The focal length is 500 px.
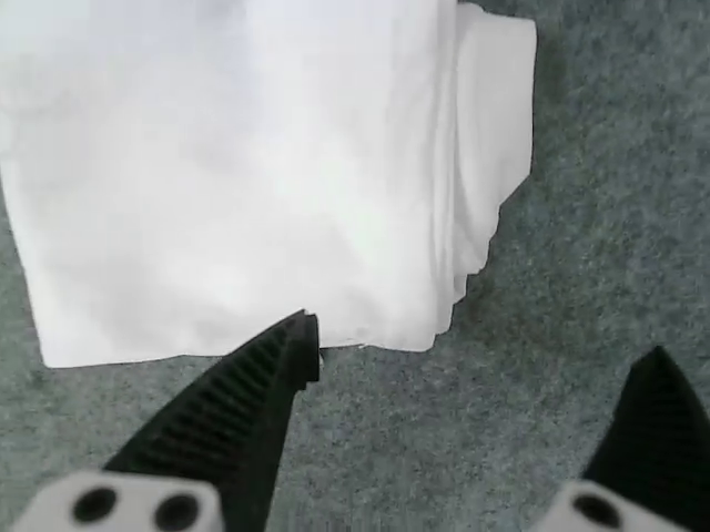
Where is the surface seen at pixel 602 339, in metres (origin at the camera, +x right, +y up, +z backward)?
(0.107, -0.034, -0.213)

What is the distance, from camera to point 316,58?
174 millimetres

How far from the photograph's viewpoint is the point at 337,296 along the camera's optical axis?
20.4cm

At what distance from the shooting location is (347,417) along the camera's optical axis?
0.740 feet

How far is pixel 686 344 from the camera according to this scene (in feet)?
0.70

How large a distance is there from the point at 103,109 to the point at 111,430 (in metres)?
0.14

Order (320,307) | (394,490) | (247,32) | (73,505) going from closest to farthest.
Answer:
(73,505), (247,32), (320,307), (394,490)

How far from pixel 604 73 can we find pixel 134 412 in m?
0.23

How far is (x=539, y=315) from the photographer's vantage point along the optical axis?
210 mm

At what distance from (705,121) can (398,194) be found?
11.6cm

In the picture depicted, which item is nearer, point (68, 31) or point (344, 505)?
point (68, 31)

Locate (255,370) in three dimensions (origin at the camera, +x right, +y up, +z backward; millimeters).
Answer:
(-20, -23, -106)

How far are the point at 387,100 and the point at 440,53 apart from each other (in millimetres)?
23

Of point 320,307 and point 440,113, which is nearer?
point 440,113

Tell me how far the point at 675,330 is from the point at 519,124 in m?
0.11

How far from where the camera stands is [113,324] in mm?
210

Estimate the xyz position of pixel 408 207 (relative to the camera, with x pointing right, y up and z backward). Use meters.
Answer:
(0.022, 0.019, -0.188)

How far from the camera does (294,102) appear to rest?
0.18 m

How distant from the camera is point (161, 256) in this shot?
20.1 centimetres

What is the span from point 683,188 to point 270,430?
0.602ft

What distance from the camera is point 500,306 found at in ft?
0.69

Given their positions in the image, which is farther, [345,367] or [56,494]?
[345,367]

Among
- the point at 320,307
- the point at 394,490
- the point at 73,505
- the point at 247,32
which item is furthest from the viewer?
the point at 394,490
